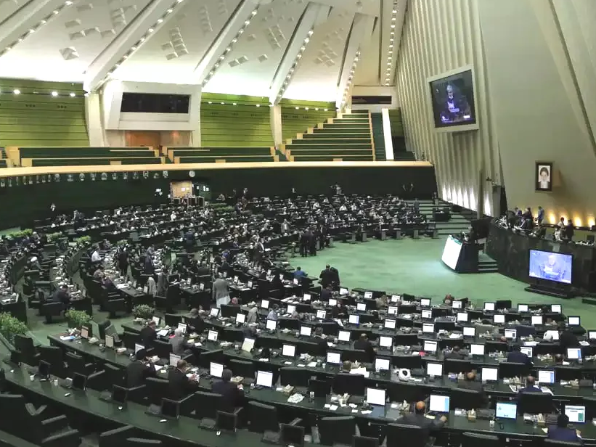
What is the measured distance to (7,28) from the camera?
26.7 m

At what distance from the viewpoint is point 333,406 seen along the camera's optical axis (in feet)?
27.1

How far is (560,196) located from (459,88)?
841 centimetres

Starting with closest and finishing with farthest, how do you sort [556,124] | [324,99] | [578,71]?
[578,71] → [556,124] → [324,99]

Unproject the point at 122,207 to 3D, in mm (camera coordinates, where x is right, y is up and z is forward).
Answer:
(-9235, 875, 32058)

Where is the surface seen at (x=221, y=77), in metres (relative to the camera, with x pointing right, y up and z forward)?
(-4.99, 9.60, 39.33)

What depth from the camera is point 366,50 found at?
4205 centimetres

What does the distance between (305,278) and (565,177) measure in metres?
9.87

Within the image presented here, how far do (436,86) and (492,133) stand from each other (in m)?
4.48

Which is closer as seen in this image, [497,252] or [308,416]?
[308,416]

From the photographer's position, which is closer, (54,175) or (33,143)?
(54,175)

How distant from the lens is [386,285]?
19.2 meters

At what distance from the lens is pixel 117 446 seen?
6.74 meters

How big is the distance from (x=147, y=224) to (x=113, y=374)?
61.1ft

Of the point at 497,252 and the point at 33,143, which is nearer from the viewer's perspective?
the point at 497,252

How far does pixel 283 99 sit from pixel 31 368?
1494 inches

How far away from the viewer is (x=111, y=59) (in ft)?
104

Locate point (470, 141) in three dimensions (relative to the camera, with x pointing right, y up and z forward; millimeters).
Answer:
(8563, 4062, 29517)

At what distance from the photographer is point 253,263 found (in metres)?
20.5

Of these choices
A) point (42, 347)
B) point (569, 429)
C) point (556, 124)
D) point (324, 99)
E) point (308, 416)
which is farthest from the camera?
point (324, 99)

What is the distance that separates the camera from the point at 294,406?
828 cm

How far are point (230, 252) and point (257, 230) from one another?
18.6 ft

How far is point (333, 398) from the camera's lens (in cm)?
843
